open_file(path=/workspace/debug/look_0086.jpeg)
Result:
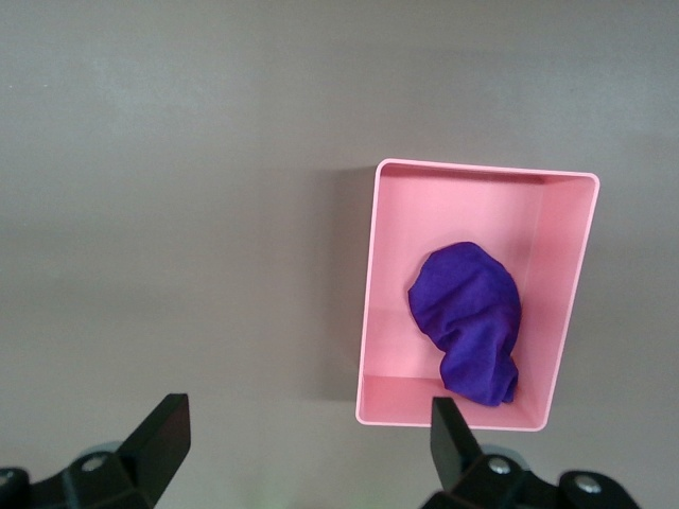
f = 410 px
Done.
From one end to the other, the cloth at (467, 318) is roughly 0.231 meters.
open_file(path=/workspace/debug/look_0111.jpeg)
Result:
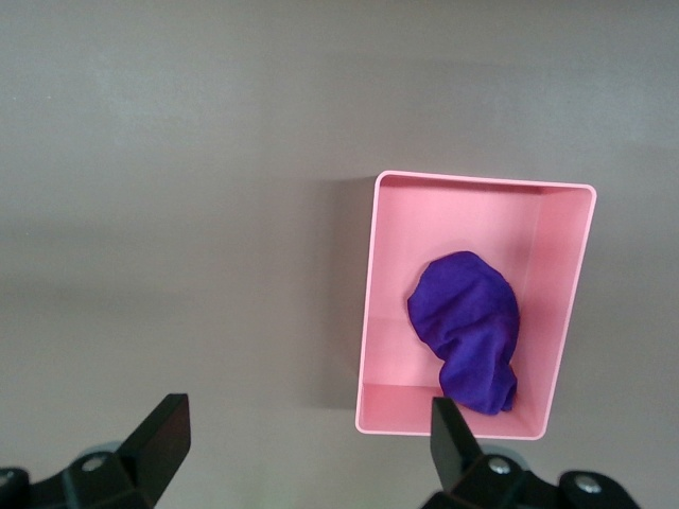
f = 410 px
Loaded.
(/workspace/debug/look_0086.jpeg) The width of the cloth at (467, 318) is 0.131 meters.
